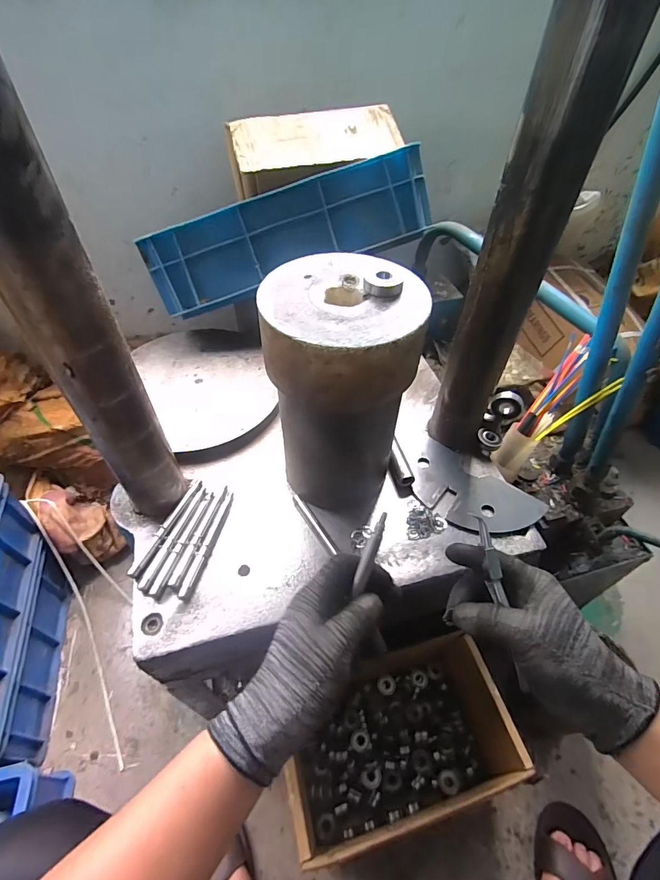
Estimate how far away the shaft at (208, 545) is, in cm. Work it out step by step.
Endpoints: (231, 492), (182, 601)
Physical size: about 13.5 cm
Apparent size = sqrt((231 - 182)^2 + (601 - 492)^2) = 120 px
Focal length: about 420 px
Depth = focal length * physical size / apparent size = 420 * 13.5 / 120 = 47.2 cm
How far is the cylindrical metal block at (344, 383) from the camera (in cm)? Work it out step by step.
Endpoints: (344, 252), (344, 515)
Physical size: about 27.9 cm
Apparent size = 515 - 252 = 263 px
Depth = focal length * physical size / apparent size = 420 * 27.9 / 263 = 44.6 cm
